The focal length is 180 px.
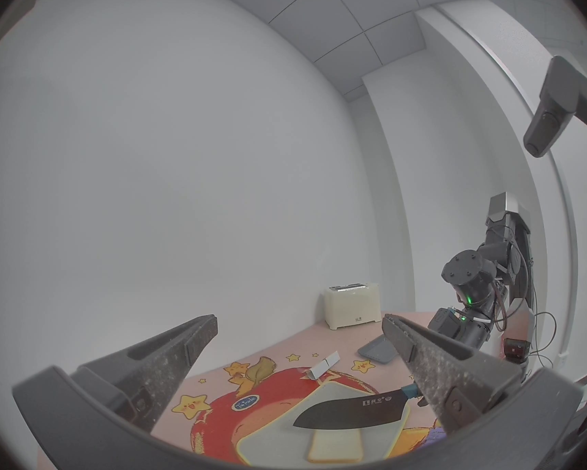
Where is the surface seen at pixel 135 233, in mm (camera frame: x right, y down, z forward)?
(-303, -2, 272)

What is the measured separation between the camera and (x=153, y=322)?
0.932 feet

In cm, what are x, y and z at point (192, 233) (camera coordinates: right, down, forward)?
(-23.0, -0.4, 37.4)

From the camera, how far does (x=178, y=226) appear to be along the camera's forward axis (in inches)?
13.67

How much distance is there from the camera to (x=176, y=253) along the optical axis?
0.341 metres

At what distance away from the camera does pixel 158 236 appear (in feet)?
1.017

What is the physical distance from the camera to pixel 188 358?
0.230 ft

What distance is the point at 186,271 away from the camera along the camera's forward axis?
356 millimetres

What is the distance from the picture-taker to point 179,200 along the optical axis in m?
0.348

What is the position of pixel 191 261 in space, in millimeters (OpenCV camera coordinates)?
(-231, 60, 367)

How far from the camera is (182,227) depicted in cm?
35.3

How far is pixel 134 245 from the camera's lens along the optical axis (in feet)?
0.887
